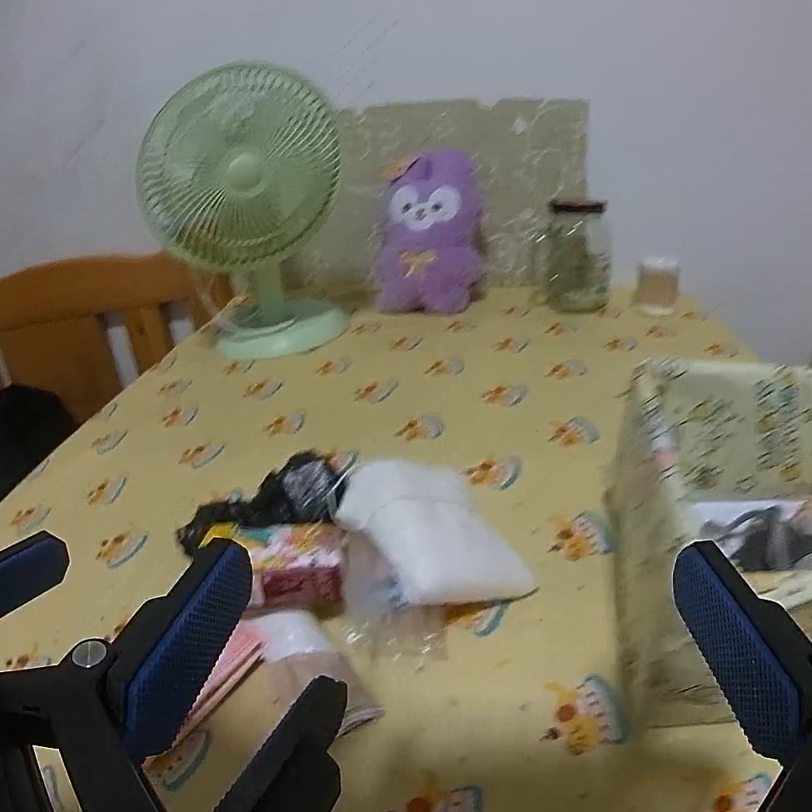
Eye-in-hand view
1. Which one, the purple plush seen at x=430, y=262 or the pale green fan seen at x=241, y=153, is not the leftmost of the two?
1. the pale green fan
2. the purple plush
2. the purple plush
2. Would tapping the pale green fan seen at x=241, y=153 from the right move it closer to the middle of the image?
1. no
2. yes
1. no
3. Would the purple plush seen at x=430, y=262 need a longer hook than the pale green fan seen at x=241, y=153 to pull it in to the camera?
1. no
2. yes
2. yes
